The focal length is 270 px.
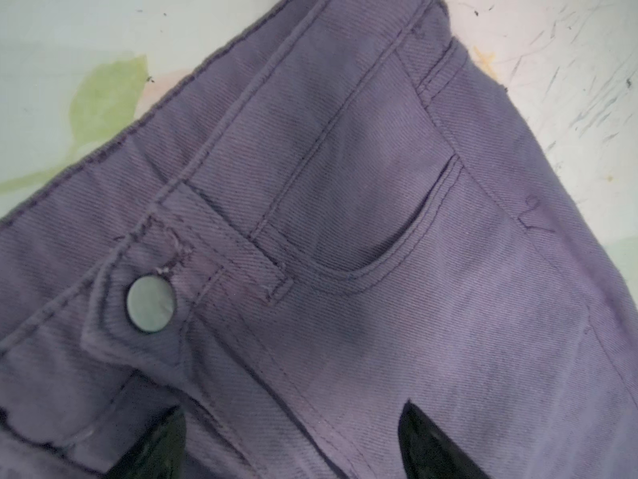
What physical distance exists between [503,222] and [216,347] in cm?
17.7

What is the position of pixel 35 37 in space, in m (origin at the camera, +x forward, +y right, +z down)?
(0.090, -0.100, -0.066)

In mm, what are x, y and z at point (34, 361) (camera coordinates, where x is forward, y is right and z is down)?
(72, -89, 36)

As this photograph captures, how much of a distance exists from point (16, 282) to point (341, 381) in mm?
129

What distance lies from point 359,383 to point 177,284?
93mm

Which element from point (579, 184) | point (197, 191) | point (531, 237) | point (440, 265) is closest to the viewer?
point (197, 191)

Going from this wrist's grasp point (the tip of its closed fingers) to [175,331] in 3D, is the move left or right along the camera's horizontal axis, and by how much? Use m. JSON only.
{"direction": "left", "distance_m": 0.042}

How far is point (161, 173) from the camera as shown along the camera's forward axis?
0.327 ft

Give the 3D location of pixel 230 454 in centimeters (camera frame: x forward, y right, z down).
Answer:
(9.7, -3.5, 8.0)

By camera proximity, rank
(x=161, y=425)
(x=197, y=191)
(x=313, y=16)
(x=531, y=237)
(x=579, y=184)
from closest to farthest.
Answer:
(x=161, y=425)
(x=197, y=191)
(x=313, y=16)
(x=531, y=237)
(x=579, y=184)

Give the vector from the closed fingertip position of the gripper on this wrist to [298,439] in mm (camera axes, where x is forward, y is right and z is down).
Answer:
(21, 2, 23)

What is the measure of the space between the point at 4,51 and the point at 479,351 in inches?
9.75

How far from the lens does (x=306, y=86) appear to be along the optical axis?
0.401ft

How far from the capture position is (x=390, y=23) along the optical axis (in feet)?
0.474

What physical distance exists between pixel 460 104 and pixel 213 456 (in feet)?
0.663

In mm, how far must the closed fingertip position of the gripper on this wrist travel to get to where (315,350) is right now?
31

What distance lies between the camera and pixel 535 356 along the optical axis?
0.183 metres

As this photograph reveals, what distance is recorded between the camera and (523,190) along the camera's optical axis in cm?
18.0

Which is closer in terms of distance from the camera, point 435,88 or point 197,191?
point 197,191

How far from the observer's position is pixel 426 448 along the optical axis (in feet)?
0.256

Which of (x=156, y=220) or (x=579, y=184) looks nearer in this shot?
(x=156, y=220)

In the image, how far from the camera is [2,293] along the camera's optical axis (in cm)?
7.6

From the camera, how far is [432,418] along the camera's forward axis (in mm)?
146

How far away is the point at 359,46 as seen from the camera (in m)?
0.137

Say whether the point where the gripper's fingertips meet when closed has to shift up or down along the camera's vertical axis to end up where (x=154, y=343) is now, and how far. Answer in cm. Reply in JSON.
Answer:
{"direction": "up", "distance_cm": 2.4}

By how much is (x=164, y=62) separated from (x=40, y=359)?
0.357 feet

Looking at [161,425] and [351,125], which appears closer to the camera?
[161,425]
